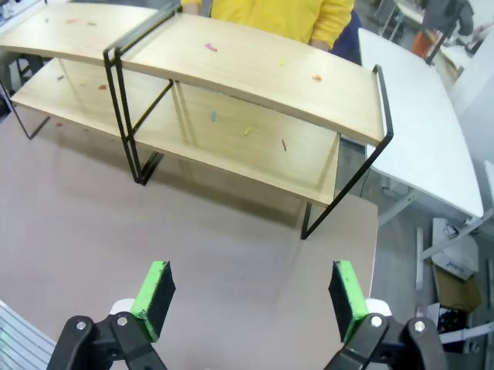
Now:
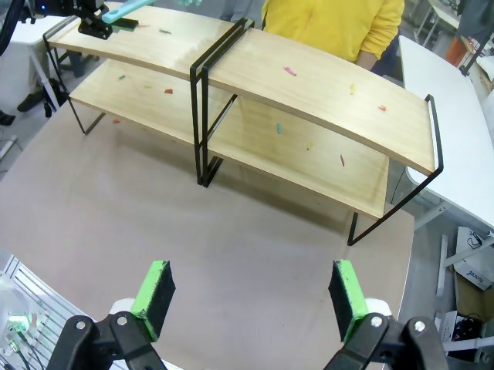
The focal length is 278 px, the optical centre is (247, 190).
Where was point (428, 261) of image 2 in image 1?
[404, 255]
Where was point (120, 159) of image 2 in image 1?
[61, 162]
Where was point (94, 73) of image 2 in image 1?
[35, 76]
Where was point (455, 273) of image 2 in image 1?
[433, 265]
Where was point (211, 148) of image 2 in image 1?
[139, 140]
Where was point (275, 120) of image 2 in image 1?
[211, 108]
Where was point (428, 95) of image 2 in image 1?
[376, 66]
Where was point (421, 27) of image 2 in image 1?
[386, 25]
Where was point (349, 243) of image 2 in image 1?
[302, 237]
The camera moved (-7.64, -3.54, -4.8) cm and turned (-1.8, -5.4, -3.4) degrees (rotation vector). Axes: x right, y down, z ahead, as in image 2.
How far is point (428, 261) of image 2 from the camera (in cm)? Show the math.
Match in image 1: (404, 255)
Lens distortion: too large to triangulate
Depth ~ 158.9 cm
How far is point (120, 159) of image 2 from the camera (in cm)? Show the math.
Match in image 1: (61, 162)
Lens distortion: too large to triangulate
Depth ~ 70.6 cm
